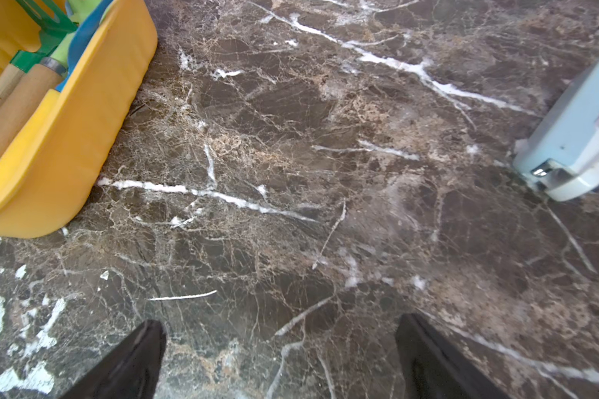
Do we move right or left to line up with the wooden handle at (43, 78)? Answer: Left
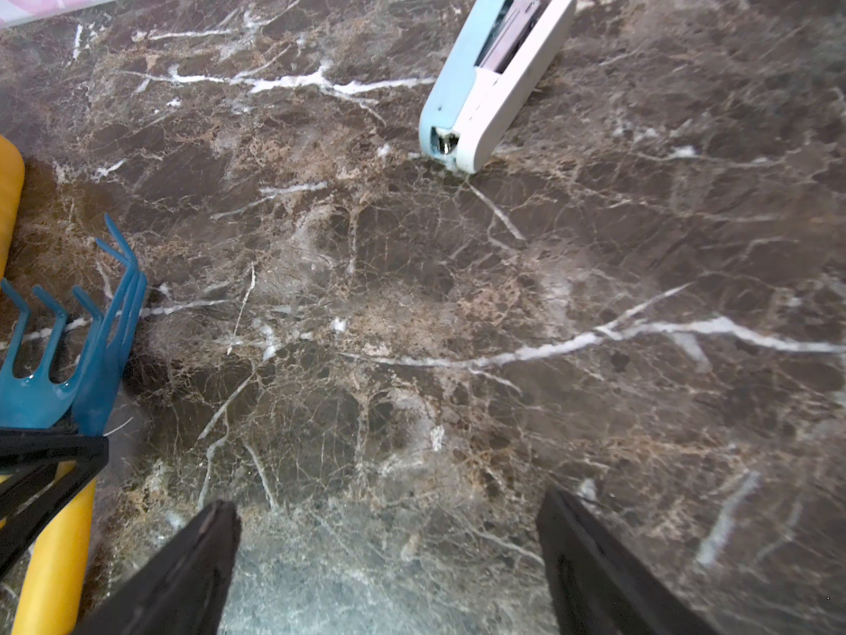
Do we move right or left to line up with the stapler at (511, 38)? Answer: Right
